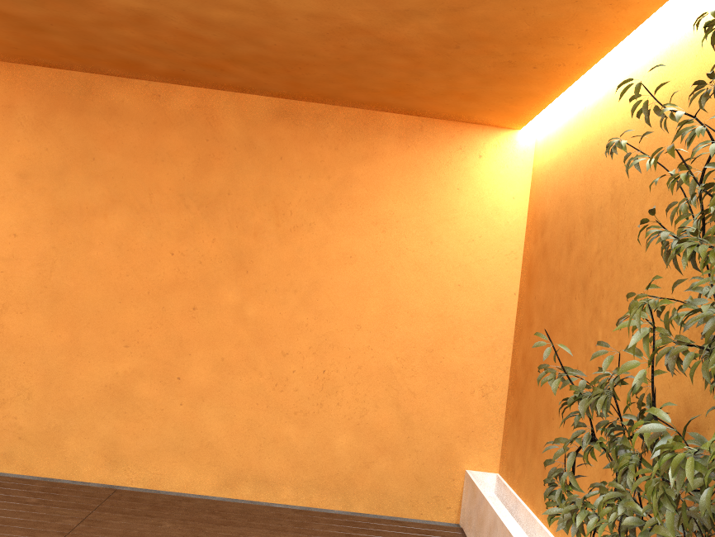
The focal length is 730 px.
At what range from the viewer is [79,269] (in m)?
5.45

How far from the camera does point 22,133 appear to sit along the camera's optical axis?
5.47 m

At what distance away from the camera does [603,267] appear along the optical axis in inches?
150

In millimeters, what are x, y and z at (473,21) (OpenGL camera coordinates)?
(571, 1212, -3571)

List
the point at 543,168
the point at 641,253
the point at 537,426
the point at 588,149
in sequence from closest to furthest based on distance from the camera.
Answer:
1. the point at 641,253
2. the point at 588,149
3. the point at 537,426
4. the point at 543,168

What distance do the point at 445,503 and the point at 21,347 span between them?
10.9 feet

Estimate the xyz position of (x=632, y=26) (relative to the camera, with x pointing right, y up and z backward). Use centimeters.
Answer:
(129, 113, -339)

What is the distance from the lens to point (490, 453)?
5.50 meters

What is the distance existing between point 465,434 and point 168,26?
349 centimetres

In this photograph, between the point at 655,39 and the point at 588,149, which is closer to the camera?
the point at 655,39

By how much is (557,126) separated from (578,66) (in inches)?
39.9

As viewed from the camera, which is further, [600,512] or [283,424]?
[283,424]

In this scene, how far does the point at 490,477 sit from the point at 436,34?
3.29 metres

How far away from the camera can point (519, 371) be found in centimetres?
524

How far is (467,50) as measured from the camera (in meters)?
3.99

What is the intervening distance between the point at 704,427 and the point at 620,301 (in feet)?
3.29

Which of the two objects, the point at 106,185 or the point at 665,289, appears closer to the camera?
the point at 665,289

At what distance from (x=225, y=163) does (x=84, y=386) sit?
1.94 m

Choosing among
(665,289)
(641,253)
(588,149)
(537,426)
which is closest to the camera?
(665,289)

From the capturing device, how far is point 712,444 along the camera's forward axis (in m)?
1.65

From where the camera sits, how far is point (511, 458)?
5180 millimetres

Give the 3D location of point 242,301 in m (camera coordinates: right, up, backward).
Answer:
(-0.86, -0.25, -5.48)

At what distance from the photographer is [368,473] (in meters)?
5.47
